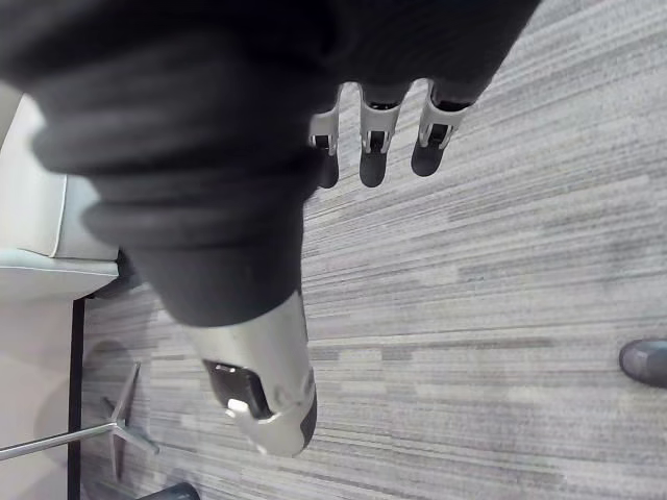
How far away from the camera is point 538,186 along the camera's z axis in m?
0.519

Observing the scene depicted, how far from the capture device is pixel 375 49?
0.203 ft

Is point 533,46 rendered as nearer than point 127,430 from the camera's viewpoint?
Yes

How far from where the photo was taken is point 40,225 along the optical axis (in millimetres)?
942

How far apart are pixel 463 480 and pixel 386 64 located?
2.137ft

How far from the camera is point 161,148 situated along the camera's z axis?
1.82 inches

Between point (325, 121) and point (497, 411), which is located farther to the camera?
point (497, 411)

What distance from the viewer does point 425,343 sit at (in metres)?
0.594

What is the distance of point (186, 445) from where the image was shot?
3.089 ft

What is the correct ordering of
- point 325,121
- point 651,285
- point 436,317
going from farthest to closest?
point 436,317, point 651,285, point 325,121

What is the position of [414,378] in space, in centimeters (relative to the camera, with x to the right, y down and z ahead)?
(17.1, 22.3, 59.6)

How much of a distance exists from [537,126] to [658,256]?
0.881 ft

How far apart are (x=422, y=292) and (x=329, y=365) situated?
0.268m

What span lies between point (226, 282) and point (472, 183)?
0.621m

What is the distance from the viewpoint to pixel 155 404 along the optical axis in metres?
1.073

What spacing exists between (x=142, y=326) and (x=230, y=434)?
635mm

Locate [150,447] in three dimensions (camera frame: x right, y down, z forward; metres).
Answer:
(-0.576, 0.617, 1.037)

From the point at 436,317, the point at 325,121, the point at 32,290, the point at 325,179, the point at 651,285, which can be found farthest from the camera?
the point at 32,290

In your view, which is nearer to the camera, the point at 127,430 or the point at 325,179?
the point at 325,179

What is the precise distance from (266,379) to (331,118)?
4.71 inches

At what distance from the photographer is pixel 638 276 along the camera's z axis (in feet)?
1.421

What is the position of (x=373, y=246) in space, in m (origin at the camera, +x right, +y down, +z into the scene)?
(0.109, -0.034, 0.691)

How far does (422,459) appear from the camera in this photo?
56.5cm
